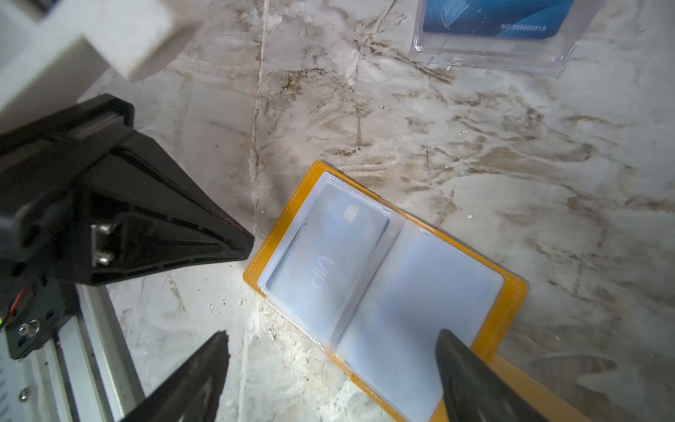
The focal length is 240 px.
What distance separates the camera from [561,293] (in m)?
0.137

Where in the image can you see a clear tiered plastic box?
(500, 44)

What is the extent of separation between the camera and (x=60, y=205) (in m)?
0.089

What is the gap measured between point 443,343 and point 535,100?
0.565 ft

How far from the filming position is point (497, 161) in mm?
161

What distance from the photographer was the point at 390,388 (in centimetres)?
14.0

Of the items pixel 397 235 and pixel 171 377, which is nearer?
pixel 171 377

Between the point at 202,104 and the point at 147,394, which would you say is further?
the point at 202,104

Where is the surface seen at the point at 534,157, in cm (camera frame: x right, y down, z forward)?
(13.4, -3.2, 15.7)

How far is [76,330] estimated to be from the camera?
212 mm

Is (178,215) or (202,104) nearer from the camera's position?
(178,215)

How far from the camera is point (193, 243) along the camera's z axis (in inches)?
5.51

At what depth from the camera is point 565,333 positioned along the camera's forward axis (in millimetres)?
132

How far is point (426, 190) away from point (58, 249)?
201 mm

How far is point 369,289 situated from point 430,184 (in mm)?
81

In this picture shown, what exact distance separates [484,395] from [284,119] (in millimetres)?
209

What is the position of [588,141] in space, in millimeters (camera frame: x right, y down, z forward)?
(164, -40, 151)

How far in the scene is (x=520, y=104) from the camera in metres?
0.166
